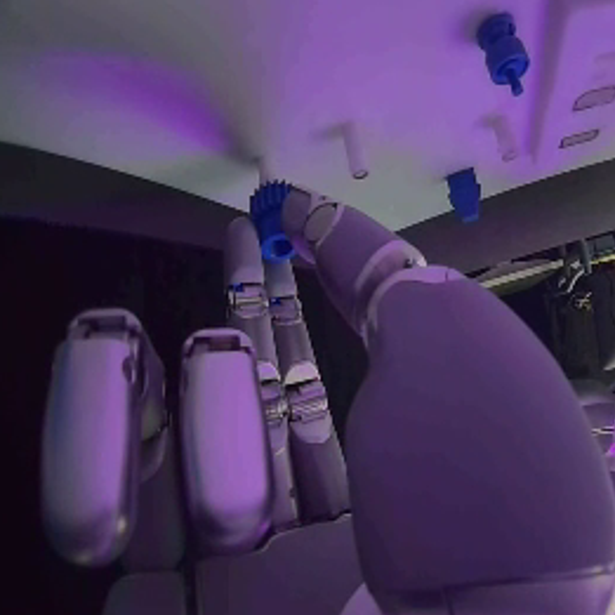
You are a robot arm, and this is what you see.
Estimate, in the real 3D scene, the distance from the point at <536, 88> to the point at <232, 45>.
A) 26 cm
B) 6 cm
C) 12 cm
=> C
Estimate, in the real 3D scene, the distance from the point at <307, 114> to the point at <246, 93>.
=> 3 cm
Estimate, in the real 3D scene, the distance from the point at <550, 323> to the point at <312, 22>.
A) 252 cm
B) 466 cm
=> A
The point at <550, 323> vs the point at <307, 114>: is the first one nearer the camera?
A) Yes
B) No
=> B
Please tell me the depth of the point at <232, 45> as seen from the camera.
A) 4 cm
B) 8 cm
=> B
